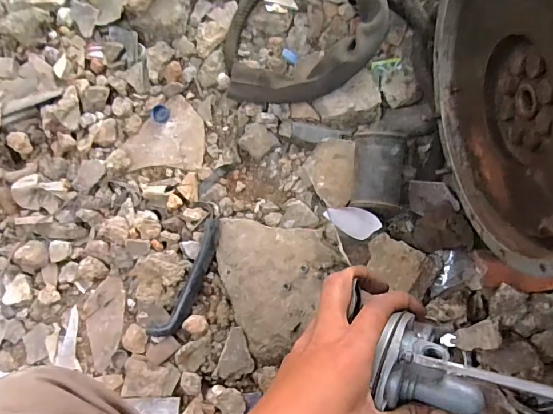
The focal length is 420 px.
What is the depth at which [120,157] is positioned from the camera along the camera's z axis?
29.47 inches

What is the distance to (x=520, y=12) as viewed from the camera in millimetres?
401

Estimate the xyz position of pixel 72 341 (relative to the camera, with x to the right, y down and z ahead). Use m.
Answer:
(-0.321, 0.216, 0.684)

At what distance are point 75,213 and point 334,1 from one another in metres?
0.561

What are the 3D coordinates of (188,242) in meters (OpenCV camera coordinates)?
(-0.141, 0.060, 0.704)

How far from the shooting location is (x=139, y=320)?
679 mm

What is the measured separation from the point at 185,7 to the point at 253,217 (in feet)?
1.255

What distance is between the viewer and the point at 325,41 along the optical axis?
2.421 ft

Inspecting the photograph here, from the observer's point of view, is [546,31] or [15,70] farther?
[15,70]

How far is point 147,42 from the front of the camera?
0.810 m

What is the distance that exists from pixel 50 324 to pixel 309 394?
2.014 feet

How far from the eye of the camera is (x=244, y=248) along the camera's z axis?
2.205 ft

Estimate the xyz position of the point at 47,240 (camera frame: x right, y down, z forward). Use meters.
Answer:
(-0.374, 0.058, 0.731)

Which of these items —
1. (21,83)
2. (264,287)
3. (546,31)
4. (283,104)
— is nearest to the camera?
(546,31)

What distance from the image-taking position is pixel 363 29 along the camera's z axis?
2.167 ft

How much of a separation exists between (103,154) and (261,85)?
0.993ft

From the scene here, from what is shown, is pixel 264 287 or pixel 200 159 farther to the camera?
pixel 200 159

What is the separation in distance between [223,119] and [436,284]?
446 millimetres

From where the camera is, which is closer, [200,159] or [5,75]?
[200,159]

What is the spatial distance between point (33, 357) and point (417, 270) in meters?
0.615

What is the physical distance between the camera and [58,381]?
305 mm

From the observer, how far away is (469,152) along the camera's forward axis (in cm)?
55.1

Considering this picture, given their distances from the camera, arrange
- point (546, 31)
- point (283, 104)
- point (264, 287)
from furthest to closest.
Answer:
point (283, 104), point (264, 287), point (546, 31)
